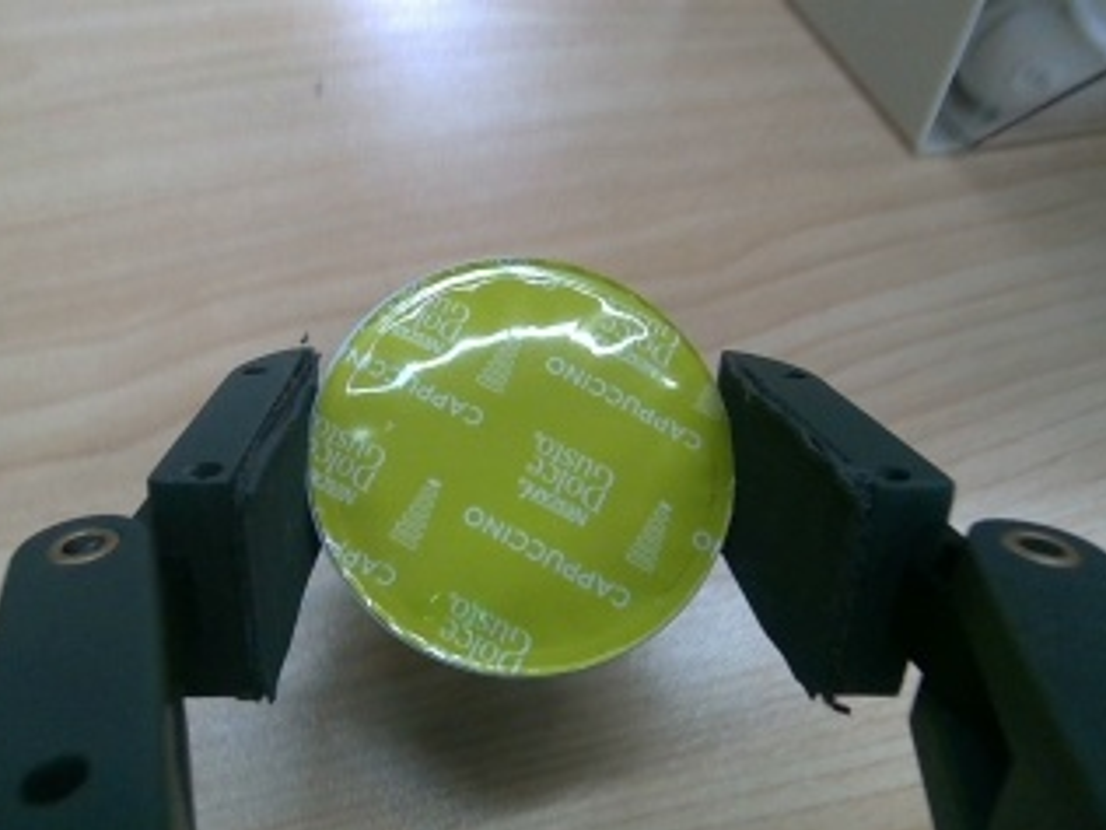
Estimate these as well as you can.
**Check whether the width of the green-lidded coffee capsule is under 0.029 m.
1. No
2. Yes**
1

